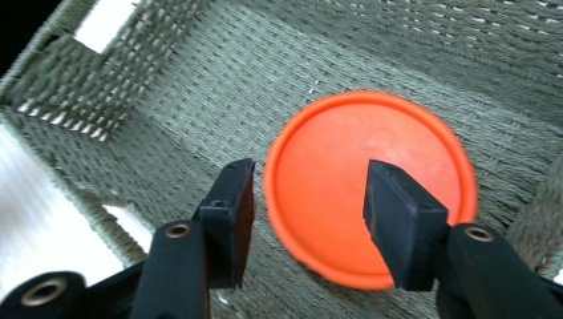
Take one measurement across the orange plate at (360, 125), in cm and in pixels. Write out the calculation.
True size ~ 14.7 cm
Edges: (287, 246), (442, 121)
Apparent size = sqrt((442 - 287)**2 + (246 - 121)**2) = 199 px
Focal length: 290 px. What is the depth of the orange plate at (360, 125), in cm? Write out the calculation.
Depth = focal length * true size / apparent size = 290 * 14.7 / 199 = 21.4 cm
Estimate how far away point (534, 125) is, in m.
0.21
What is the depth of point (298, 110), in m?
0.27
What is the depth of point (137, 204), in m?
0.23
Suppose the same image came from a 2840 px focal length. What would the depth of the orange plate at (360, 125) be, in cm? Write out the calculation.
Depth = focal length * true size / apparent size = 2840 * 14.7 / 199 = 209.8 cm
